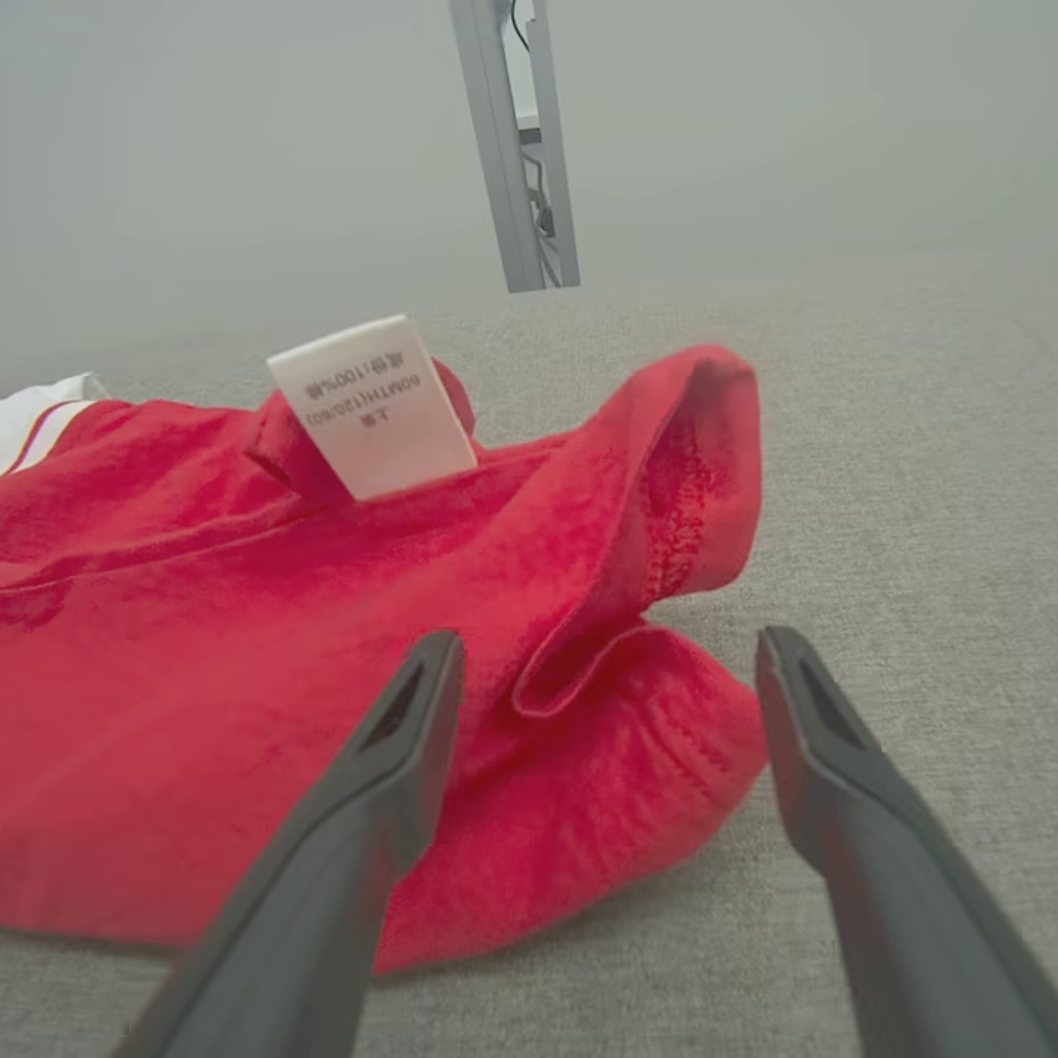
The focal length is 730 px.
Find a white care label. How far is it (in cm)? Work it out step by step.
Pixel: (371, 406)
Opposite edges: (335, 334), (411, 487)
Apparent span = √((411 - 335)² + (487 - 334)²) = 171 px
Real span ≈ 3.0 cm
Depth = focal length × real span / apparent span = 730 × 3.0 / 171 = 12.8 cm
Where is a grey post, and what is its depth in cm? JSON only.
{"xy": [504, 146], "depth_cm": 61.7}
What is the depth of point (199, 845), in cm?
12.0
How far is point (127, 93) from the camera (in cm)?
59.4
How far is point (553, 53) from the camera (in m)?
0.571
